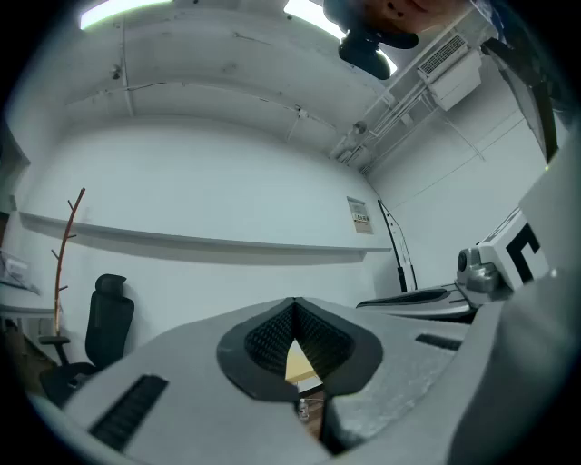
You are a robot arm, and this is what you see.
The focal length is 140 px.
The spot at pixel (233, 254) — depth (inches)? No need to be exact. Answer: 44 in.
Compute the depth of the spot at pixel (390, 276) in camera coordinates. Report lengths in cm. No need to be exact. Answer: 181 cm.
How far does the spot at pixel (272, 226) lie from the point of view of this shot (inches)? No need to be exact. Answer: 47 in.
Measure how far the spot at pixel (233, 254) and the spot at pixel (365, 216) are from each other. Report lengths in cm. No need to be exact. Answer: 193 cm.
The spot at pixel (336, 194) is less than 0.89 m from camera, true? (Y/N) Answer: N.
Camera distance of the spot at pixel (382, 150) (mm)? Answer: 2134 mm.
